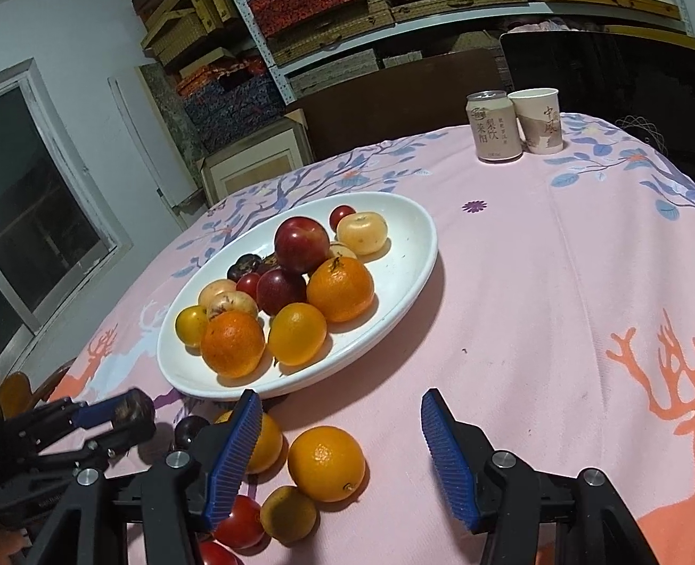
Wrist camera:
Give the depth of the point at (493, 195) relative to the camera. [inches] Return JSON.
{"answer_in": 12.4}
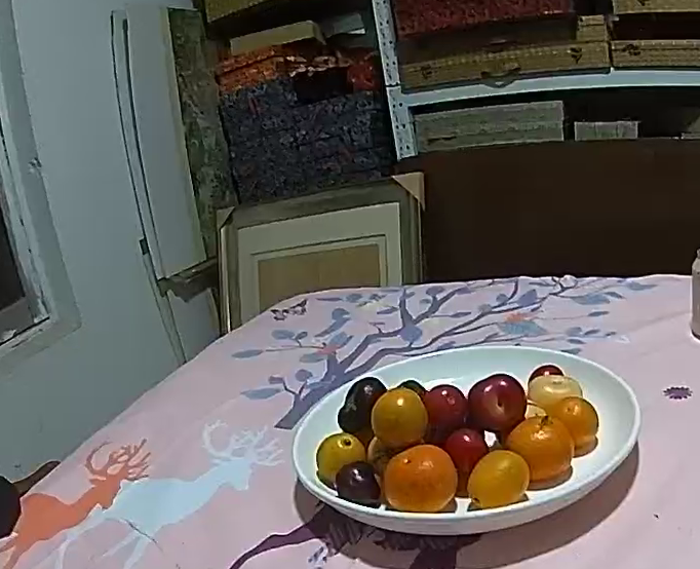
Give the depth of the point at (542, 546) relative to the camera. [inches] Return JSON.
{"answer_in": 13.5}
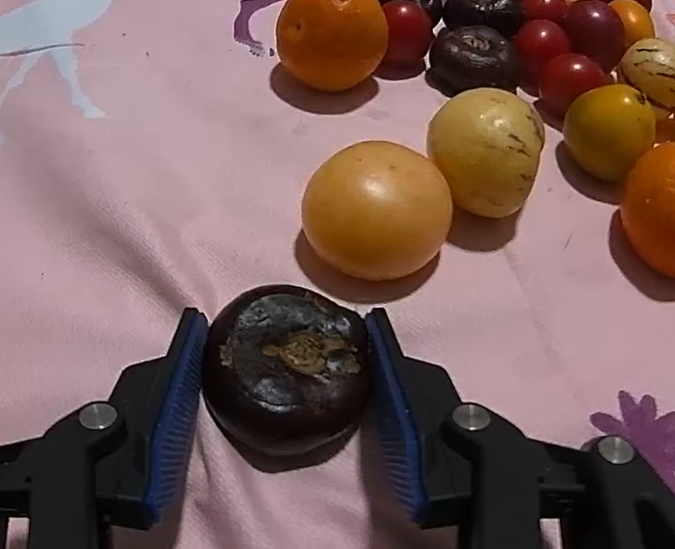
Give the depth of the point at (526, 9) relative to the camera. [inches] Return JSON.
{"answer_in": 8.6}
